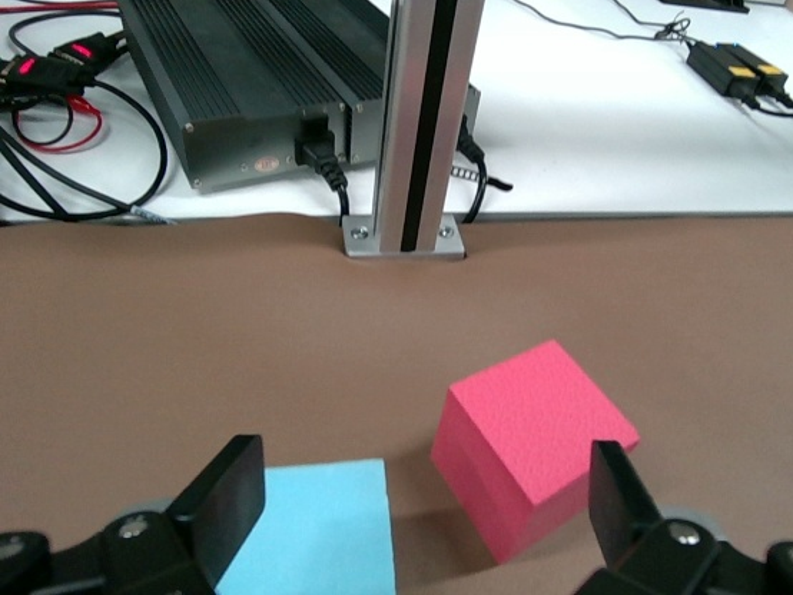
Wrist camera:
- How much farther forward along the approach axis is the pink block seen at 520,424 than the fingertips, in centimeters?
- It's 6.2 cm.
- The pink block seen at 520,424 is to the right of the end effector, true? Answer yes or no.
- Yes.
